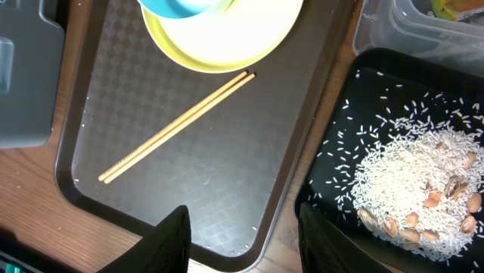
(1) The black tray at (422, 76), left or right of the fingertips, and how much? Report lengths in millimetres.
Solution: 175 millimetres to the right
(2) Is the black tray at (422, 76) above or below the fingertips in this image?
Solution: above
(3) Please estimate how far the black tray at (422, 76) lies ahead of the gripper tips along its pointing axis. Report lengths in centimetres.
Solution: 16.7 centimetres
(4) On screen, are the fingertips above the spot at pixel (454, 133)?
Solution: no
